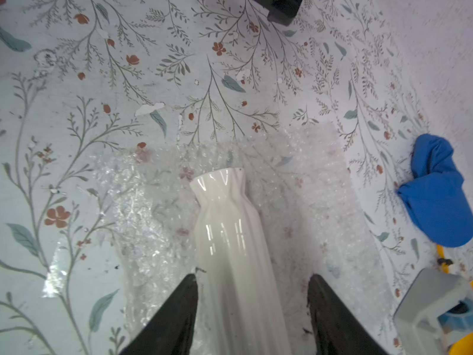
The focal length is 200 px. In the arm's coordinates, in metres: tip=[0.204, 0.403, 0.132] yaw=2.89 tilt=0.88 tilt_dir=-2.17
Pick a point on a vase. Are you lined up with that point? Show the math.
Vase: pixel (236, 280)
Going straight down, the gripper lands at: (221, 272)
Gap right in the picture ≈ 0.011 m
Gap up in the picture ≈ -0.004 m
Picture right, in the arm's axes = (cos(yaw), sin(yaw)) = (cos(2.89), sin(2.89)) = (-0.969, 0.249)
Picture up, in the arm's axes = (-sin(yaw), cos(yaw)) = (-0.249, -0.969)
Move = gap right × picture right + gap up × picture up = 0.011 × (-0.969, 0.249) + (-0.004) × (-0.249, -0.969) = (-0.010, 0.007) m
New position = tip + move = (0.204, 0.403) + (-0.010, 0.007) = (0.194, 0.410) m
Distance to move = √((-0.010)² + 0.007²) = 0.012 m
Lined up (within 0.02 m)? 0.012 < 0.02, so yes
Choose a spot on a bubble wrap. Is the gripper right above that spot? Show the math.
Bubble wrap: pixel (300, 193)
Going straight down, the gripper lands at: (221, 272)
Gap right in the picture ≈ 0.111 m
Gap up in the picture ≈ 0.082 m
Picture right, in the arm's axes = (cos(yaw), sin(yaw)) = (cos(2.89), sin(2.89)) = (-0.969, 0.249)
Picture up, in the arm's axes = (-sin(yaw), cos(yaw)) = (-0.249, -0.969)
Move = gap right × picture right + gap up × picture up = 0.111 × (-0.969, 0.249) + 0.082 × (-0.249, -0.969) = (-0.128, -0.052) m
New position = tip + move = (0.204, 0.403) + (-0.128, -0.052) = (0.076, 0.351) m
Distance to move = √((-0.128)² + (-0.052)²) = 0.138 m
Lined up (within 0.02 m)? 0.138 ≥ 0.02, so no
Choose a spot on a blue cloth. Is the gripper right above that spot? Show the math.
Blue cloth: pixel (434, 197)
Going straight down, the gripper lands at: (221, 272)
Gap right in the picture ≈ 0.351 m
Gap up in the picture ≈ 0.094 m
Picture right, in the arm's axes = (cos(yaw), sin(yaw)) = (cos(2.89), sin(2.89)) = (-0.969, 0.249)
Picture up, in the arm's axes = (-sin(yaw), cos(yaw)) = (-0.249, -0.969)
Move = gap right × picture right + gap up × picture up = 0.351 × (-0.969, 0.249) + 0.094 × (-0.249, -0.969) = (-0.364, -0.004) m
New position = tip + move = (0.204, 0.403) + (-0.364, -0.004) = (-0.160, 0.399) m
Distance to move = √((-0.364)² + (-0.004)²) = 0.364 m
Lined up (within 0.02 m)? 0.364 ≥ 0.02, so no
